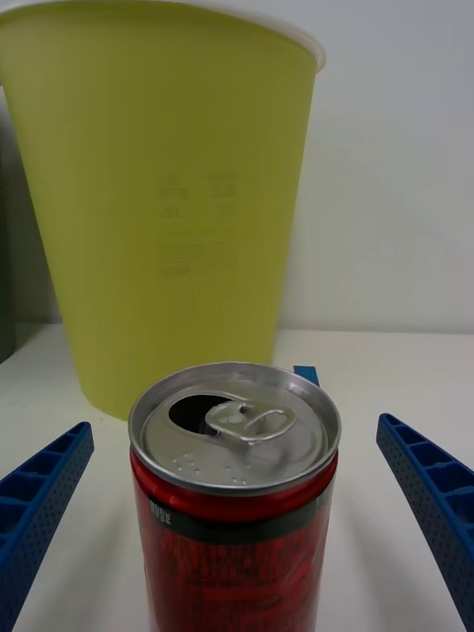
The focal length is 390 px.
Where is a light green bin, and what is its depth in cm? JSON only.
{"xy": [168, 197], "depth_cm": 20.6}
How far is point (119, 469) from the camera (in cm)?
22.4
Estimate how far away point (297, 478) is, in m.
0.079
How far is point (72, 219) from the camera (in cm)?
21.7
